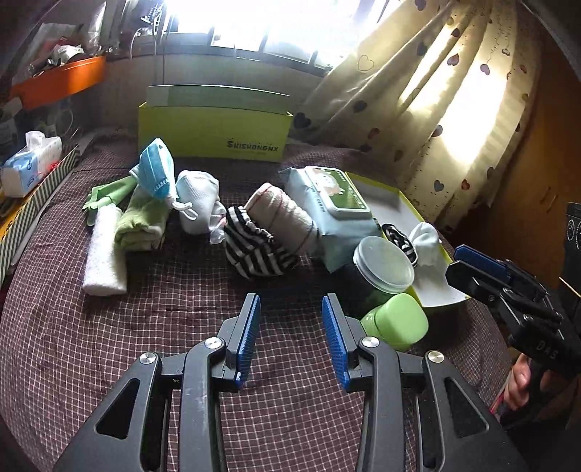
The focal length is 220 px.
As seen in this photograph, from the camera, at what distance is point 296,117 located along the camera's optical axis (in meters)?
0.54

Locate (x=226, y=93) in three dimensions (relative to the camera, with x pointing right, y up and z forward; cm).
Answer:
(-10.0, 24.0, 28.8)

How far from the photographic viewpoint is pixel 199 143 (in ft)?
1.10

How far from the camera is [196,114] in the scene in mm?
296

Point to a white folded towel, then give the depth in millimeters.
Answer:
(104, 254), 159 millimeters

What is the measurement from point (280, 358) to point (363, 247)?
132 mm

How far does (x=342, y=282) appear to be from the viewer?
0.25 meters

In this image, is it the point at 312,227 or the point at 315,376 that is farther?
the point at 312,227

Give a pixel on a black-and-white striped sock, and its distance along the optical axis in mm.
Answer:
(254,251), 199 mm

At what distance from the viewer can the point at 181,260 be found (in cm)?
21.0

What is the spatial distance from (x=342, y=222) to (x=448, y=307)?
19.7 centimetres

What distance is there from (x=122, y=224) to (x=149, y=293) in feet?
0.23

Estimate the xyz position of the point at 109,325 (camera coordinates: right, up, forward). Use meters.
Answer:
(-0.157, -0.071, 0.138)

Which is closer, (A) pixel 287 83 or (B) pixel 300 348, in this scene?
(B) pixel 300 348

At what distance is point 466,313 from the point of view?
10.84 inches

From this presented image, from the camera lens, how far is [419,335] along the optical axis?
0.16 metres

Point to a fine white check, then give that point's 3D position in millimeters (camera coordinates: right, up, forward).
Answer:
(145, 327), at (-122, -71, 153)

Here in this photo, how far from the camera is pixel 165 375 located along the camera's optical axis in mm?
62

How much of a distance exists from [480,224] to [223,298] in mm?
1131

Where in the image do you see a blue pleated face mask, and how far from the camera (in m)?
(156,171), 0.189 m

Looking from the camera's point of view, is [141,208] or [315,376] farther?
[141,208]
